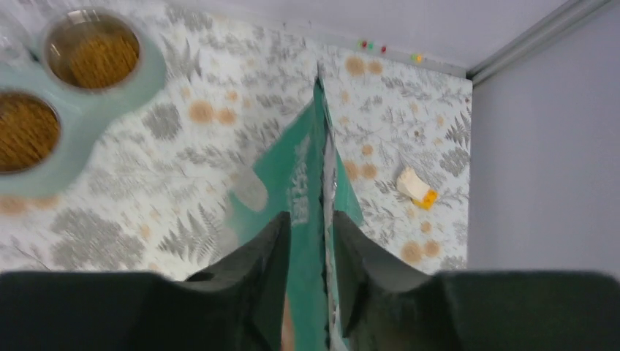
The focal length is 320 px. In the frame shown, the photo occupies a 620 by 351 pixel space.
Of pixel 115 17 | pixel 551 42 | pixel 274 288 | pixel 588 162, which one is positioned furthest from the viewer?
pixel 551 42

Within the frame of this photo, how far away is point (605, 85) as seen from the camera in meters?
0.421

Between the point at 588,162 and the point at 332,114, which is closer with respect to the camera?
the point at 588,162

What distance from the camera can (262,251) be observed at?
0.096 m

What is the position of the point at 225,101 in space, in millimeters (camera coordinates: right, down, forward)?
(-147, -130, 529)

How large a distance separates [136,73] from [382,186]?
16.80 inches

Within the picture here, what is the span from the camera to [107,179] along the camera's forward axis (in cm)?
47.0

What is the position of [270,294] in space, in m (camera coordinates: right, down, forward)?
(-0.012, 0.032, 0.086)

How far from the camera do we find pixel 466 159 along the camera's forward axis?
61.0 cm

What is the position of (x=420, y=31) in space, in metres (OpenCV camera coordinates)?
(0.197, -0.269, 0.574)

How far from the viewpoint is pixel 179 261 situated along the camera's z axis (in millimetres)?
472

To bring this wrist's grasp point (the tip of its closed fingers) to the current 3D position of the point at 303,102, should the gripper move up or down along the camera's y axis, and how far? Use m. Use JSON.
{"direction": "up", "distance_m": 0.153}

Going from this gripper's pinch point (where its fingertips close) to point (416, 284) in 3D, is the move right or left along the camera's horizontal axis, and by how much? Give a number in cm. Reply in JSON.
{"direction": "right", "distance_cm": 2.3}

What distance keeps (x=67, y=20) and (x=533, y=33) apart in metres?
0.724

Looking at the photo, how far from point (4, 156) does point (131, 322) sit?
0.558m

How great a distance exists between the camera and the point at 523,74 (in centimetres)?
55.7

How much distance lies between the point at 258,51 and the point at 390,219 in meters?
0.376

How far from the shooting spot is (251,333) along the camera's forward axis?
6.4 cm

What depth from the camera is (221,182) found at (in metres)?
0.505

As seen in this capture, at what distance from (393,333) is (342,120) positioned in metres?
0.535

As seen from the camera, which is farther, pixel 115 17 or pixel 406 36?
pixel 406 36

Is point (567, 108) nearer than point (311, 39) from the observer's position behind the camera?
Yes

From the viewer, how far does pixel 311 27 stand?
58.9 centimetres

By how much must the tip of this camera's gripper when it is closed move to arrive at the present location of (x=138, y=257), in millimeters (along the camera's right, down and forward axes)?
(-255, 96, 312)

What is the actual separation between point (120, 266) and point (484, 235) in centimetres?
61.4

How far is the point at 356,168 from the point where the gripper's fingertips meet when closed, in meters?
0.418

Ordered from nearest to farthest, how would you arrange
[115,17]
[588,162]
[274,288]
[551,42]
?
[274,288] → [588,162] → [115,17] → [551,42]
